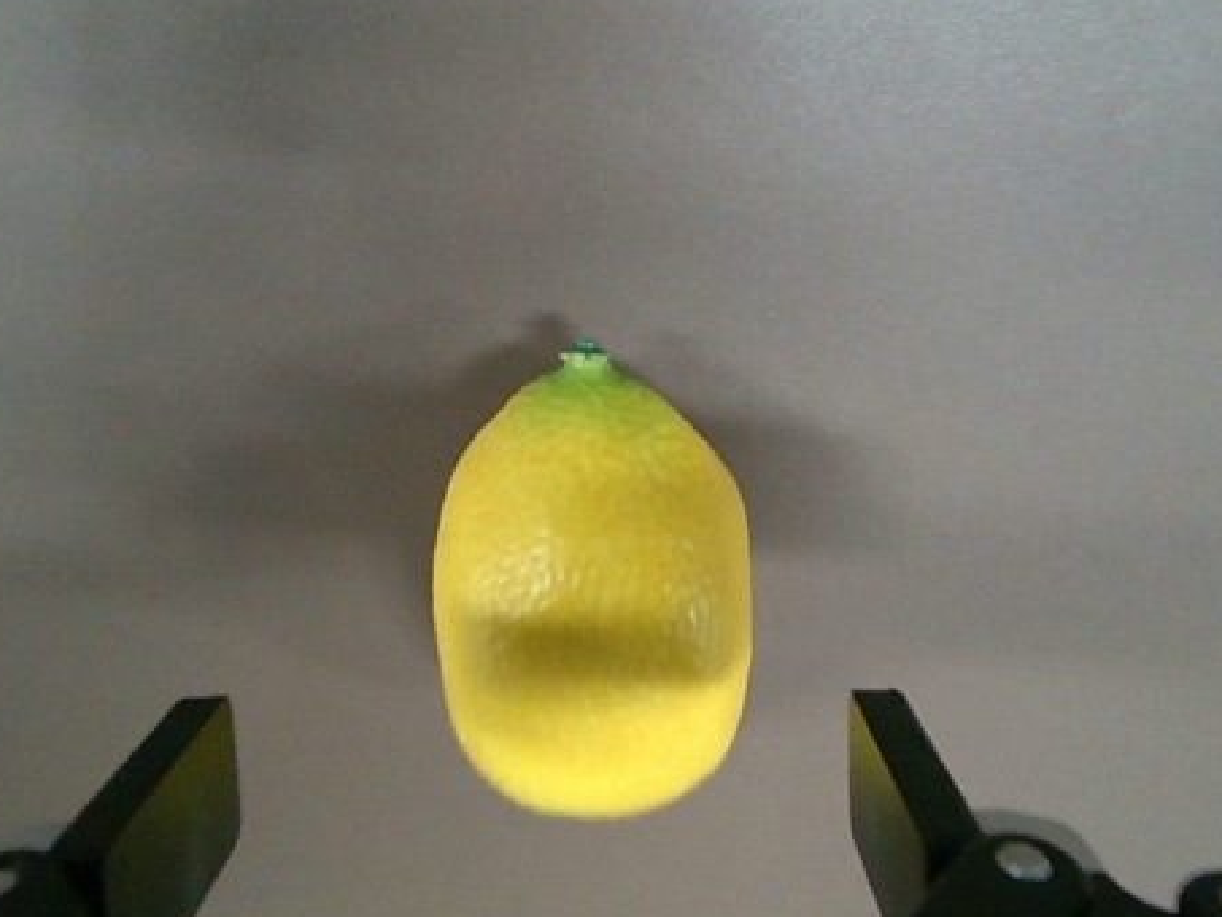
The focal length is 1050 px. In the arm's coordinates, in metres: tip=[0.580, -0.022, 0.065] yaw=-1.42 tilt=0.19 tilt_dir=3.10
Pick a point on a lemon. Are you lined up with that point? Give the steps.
Lemon: pixel (592, 556)
Where the gripper would land: (547, 679)
Gap right in the picture ≈ 0.007 m
Gap up in the picture ≈ 0.020 m
Picture right, in the arm's axes = (cos(yaw), sin(yaw)) = (cos(-1.42), sin(-1.42)) = (0.150, -0.989)
Picture up, in the arm's axes = (-sin(yaw), cos(yaw)) = (0.989, 0.150)
Move = gap right × picture right + gap up × picture up = 0.007 × (0.150, -0.989) + 0.020 × (0.989, 0.150) = (0.021, -0.004) m
New position = tip + move = (0.580, -0.022) + (0.021, -0.004) = (0.601, -0.026) m
Length of the move = √(0.021² + (-0.004)²) = 0.021 m
Lined up (within 0.02 m)? 0.021 ≥ 0.02, so no
